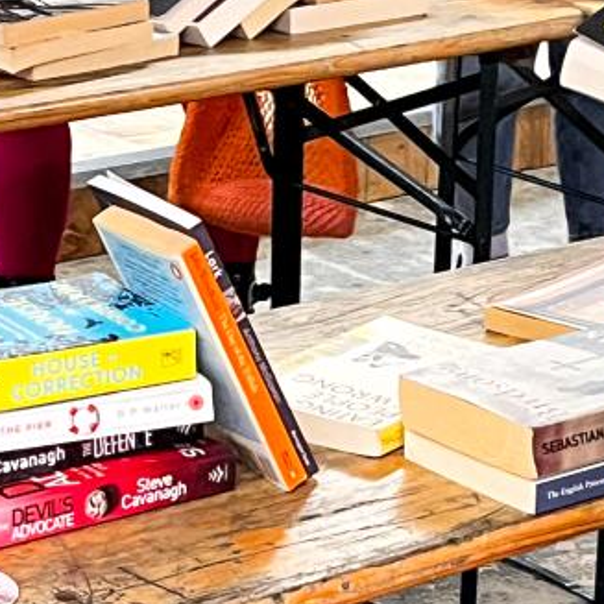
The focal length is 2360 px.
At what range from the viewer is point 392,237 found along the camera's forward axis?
488 centimetres

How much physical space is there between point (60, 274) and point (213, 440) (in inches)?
105

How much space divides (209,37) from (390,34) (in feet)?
0.80

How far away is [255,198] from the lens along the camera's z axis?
346 centimetres

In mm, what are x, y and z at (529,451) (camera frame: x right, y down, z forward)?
(172, 113, 1787)

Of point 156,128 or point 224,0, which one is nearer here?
point 224,0

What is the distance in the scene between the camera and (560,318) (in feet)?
7.13

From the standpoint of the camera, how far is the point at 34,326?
185 centimetres

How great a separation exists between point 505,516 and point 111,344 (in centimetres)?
33

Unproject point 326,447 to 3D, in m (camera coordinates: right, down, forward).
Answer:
(0.02, 0.12, 1.97)

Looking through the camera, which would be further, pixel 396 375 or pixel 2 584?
pixel 396 375

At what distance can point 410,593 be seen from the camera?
320 centimetres

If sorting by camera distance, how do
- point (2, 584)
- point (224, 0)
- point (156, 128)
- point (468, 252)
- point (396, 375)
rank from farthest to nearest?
point (156, 128) > point (468, 252) > point (224, 0) > point (396, 375) > point (2, 584)

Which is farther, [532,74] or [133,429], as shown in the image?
[532,74]

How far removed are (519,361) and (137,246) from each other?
0.34 meters

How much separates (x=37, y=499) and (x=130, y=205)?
0.27m

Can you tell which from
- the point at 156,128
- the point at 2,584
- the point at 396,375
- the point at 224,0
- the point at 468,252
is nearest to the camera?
the point at 2,584

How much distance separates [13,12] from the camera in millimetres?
2697

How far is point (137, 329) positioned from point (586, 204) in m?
2.07

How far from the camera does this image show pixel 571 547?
131 inches

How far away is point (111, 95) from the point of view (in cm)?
264

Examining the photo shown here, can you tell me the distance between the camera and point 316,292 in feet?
14.7

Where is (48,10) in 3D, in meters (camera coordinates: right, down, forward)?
(-0.29, -0.33, 2.70)
